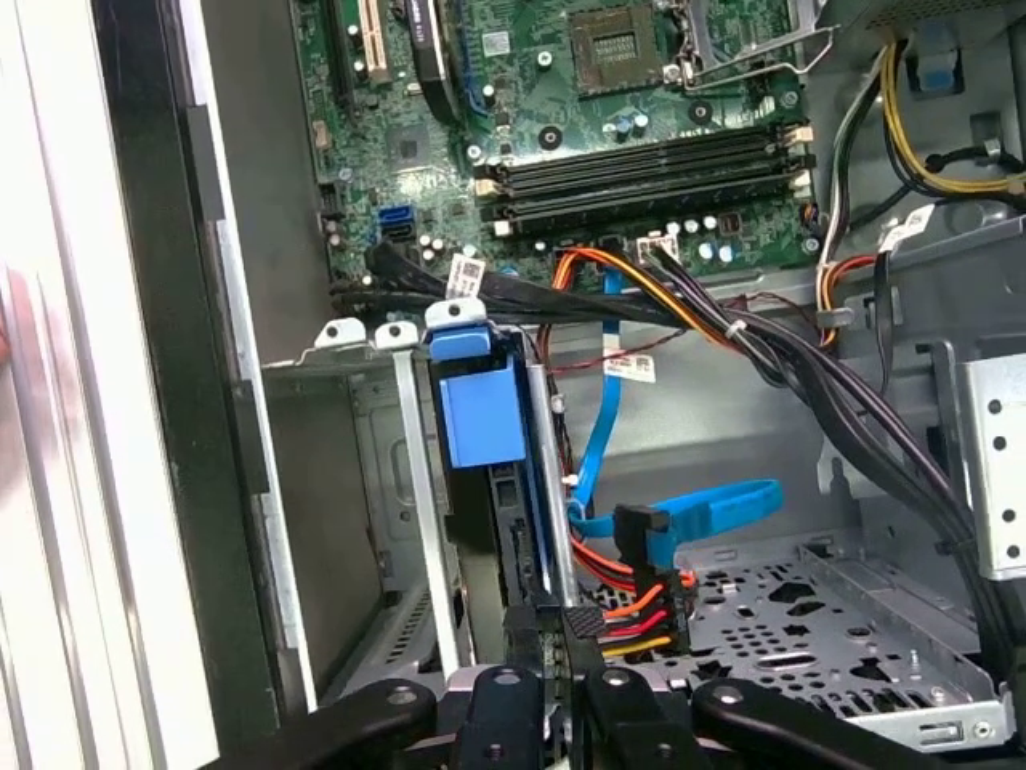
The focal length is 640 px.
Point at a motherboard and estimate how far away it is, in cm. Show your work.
Position in the image: (500, 132)
Edge pixels: (311, 144), (810, 130)
Size in pixels = √((810 - 311)² + (144 - 130)²) = 499 px
Real size ≈ 24.2 cm
Distance from the camera = focal length · real size / size in pixels = 640 · 24.2 / 499 = 31.0 cm
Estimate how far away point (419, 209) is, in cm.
32.2
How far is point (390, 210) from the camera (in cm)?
31.7
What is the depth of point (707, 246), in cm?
30.8
